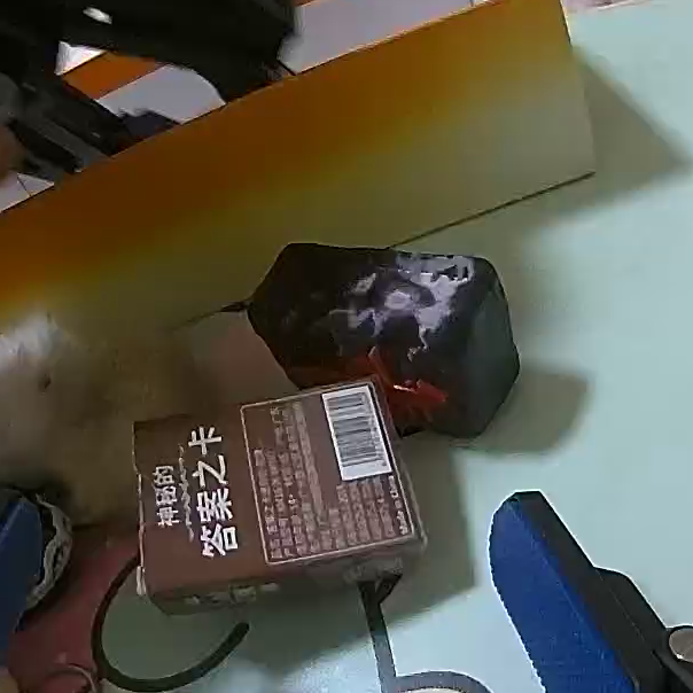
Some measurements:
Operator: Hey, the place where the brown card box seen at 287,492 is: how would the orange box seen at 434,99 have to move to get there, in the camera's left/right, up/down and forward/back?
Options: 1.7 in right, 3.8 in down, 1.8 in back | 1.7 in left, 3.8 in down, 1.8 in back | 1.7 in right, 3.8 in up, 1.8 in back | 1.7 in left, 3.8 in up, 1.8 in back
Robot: 1.7 in left, 3.8 in down, 1.8 in back
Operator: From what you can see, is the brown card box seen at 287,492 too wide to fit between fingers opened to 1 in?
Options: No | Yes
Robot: Yes
